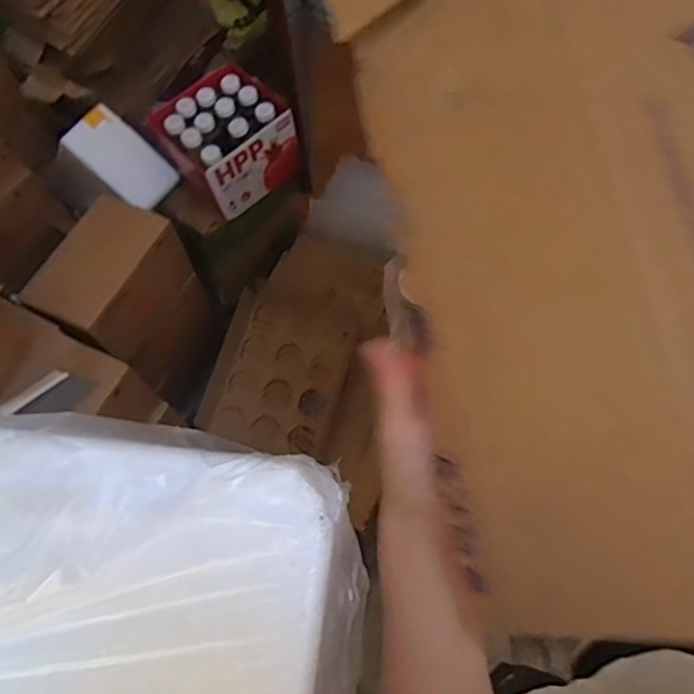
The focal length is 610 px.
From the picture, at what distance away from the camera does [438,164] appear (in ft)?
1.161

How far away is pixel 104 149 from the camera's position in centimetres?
124.9

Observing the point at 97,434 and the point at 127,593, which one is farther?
the point at 97,434

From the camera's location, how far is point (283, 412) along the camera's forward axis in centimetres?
140.6

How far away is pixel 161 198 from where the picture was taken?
1.294 metres

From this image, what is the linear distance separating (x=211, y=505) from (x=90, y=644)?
70 millimetres

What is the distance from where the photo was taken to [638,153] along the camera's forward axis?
0.925 ft

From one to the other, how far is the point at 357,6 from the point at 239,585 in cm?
37.0

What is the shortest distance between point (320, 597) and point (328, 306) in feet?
4.000

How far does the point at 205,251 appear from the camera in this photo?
58.75 inches

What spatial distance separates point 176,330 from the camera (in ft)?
4.844

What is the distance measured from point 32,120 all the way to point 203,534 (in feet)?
4.675

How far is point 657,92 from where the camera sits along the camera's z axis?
27.7cm

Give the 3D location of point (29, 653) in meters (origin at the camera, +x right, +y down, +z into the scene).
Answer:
(-0.127, 0.123, 0.243)

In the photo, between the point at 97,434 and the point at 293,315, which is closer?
the point at 97,434

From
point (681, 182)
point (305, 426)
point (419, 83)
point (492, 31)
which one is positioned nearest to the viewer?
point (681, 182)

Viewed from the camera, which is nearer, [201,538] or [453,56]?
[201,538]

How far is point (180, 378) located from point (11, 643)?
1.276 meters

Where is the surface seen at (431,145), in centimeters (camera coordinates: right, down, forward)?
(5.1, -12.1, 36.4)

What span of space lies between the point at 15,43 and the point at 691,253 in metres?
1.378

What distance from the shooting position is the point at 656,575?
282 millimetres

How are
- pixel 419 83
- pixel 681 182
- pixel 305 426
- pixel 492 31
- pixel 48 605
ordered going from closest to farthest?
pixel 48 605, pixel 681 182, pixel 492 31, pixel 419 83, pixel 305 426

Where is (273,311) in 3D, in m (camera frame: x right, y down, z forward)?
(-0.175, -0.084, 1.438)
